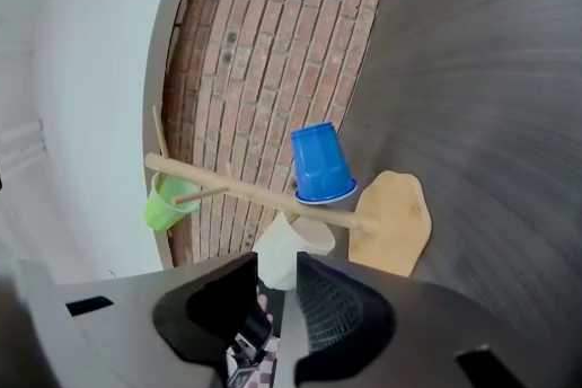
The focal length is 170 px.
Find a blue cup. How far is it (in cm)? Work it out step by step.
Position in the image: (319, 165)
Edge pixels: (309, 127), (329, 202)
Apparent size = √((329 - 309)² + (202 - 127)²) = 78 px
Physical size ≈ 8.0 cm
Distance from the camera = focal length · physical size / apparent size = 170 · 8.0 / 78 = 17.4 cm
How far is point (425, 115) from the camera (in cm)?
17.8
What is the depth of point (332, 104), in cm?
54.0
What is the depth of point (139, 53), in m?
0.418
